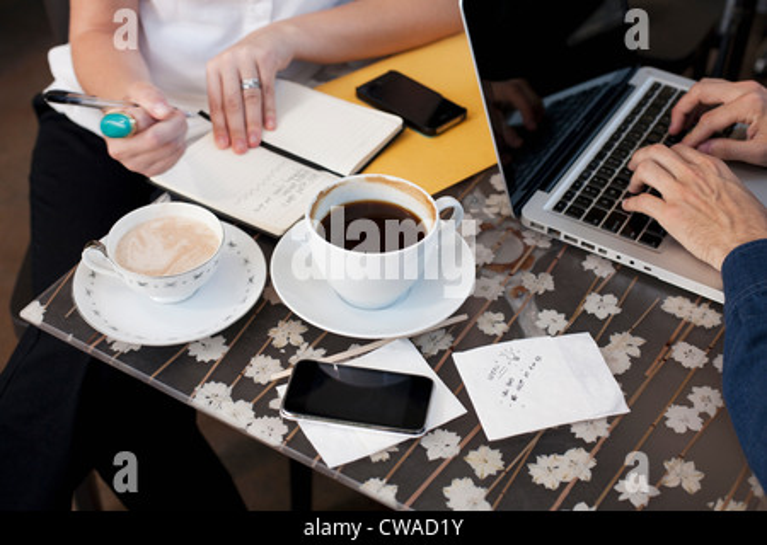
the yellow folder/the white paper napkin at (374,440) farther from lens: the yellow folder
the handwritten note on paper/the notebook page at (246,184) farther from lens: the notebook page
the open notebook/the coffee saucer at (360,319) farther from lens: the open notebook
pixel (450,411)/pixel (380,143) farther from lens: pixel (380,143)
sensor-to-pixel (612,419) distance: 0.832 m
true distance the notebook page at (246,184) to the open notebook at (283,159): 0.052 m
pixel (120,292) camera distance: 0.887 m
